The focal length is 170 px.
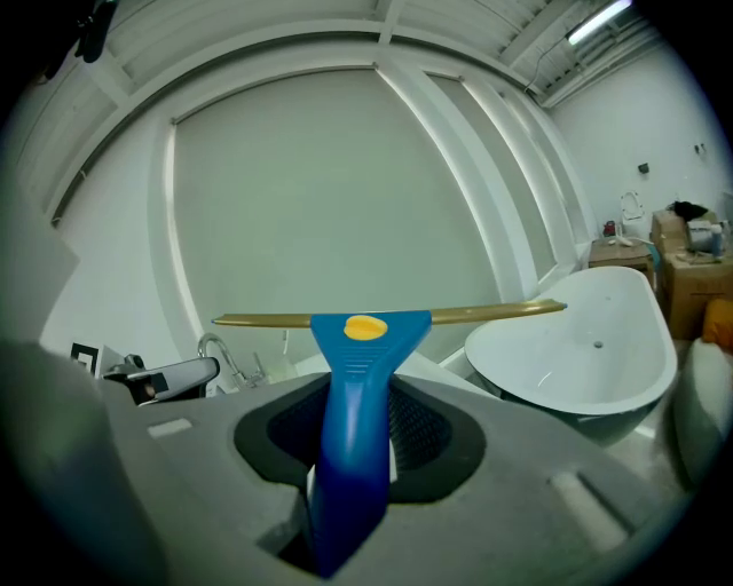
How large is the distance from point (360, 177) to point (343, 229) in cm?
28.5

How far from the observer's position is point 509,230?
723 mm

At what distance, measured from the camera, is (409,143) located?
0.792 metres

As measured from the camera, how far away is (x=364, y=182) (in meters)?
0.746

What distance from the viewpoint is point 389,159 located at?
77.0cm

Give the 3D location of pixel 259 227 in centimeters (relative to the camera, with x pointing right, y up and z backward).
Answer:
(-46.7, 28.5, -65.9)

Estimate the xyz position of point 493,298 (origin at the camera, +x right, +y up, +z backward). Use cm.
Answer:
(74.2, -3.3, -88.5)

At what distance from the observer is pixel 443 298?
0.815 metres

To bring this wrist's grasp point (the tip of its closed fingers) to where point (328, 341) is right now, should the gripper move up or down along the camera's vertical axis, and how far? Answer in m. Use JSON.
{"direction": "up", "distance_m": 0.023}

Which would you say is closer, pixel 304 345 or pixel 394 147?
pixel 304 345

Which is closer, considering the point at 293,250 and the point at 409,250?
the point at 293,250

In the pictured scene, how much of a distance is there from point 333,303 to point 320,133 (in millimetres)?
892

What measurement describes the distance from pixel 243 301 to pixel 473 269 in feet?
3.726

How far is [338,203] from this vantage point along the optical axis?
0.723 meters

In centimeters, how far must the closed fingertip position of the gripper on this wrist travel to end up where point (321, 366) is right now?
49.0

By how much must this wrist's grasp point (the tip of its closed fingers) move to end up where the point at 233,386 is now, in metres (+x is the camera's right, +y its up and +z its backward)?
(-0.451, -0.270, -0.358)

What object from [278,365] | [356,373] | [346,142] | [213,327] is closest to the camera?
[356,373]

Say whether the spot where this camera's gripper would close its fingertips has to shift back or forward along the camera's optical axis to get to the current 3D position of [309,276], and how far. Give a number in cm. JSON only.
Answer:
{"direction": "forward", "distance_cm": 58.9}

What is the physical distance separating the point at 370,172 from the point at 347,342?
90.1 cm

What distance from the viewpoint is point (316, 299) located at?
2.286 feet

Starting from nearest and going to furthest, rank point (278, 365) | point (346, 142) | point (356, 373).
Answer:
1. point (356, 373)
2. point (278, 365)
3. point (346, 142)

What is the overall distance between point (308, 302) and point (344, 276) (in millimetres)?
184

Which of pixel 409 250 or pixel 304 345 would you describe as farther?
pixel 409 250

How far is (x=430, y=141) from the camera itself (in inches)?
32.12

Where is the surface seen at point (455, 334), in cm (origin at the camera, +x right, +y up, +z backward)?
(46.1, -22.0, -83.0)

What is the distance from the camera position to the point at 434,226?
31.86 inches

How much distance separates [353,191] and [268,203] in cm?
39.0
